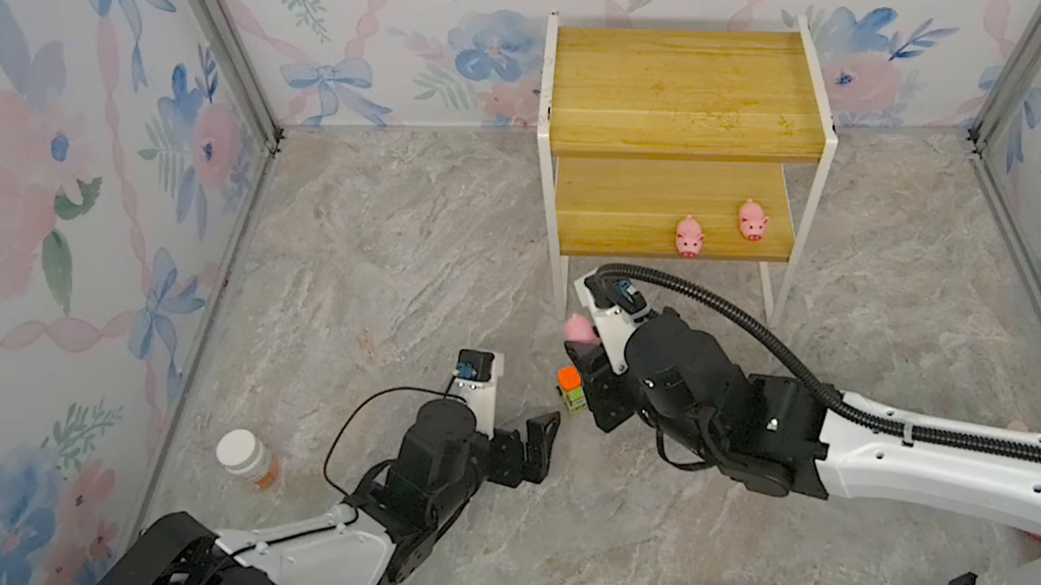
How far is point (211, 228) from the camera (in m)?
1.096
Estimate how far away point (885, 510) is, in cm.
85.6
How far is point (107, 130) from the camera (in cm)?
85.1
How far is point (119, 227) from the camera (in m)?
0.887
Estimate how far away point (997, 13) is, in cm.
108.1
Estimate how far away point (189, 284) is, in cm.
103.9
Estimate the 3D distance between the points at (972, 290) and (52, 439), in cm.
111.9
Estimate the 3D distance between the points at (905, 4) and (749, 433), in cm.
76.7
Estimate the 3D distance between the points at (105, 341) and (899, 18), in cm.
111.9
